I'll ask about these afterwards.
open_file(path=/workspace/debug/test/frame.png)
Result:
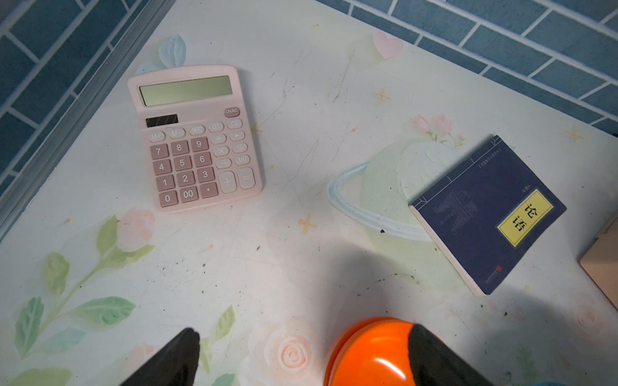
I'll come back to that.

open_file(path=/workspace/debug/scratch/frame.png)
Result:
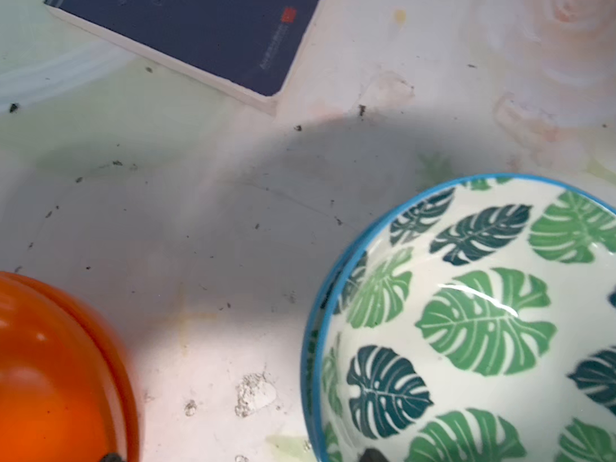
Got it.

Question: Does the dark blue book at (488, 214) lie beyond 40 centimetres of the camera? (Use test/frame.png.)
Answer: no

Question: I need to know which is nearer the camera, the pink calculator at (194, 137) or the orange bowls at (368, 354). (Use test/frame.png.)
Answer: the orange bowls

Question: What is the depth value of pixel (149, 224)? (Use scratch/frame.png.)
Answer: 17.5 centimetres

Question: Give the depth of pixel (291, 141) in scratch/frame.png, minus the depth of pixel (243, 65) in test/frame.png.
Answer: -11.3 centimetres

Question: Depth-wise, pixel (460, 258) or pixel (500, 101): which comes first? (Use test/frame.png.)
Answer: pixel (460, 258)

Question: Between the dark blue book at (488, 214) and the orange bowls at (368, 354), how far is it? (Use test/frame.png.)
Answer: 23.0 centimetres

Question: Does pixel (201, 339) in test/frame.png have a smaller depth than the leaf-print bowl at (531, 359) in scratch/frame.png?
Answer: no

